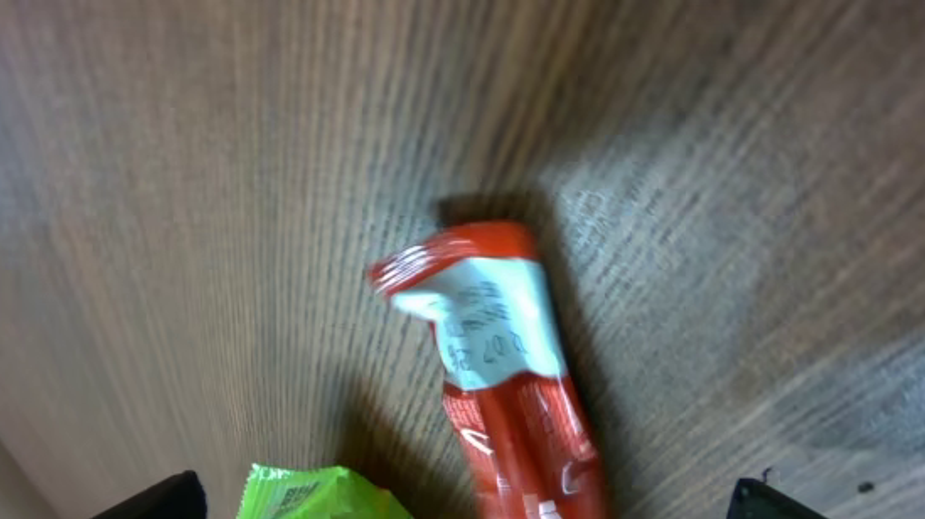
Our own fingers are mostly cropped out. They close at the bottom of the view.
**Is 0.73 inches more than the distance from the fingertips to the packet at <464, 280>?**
no

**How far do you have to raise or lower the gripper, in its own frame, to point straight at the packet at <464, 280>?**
1.3 inches up

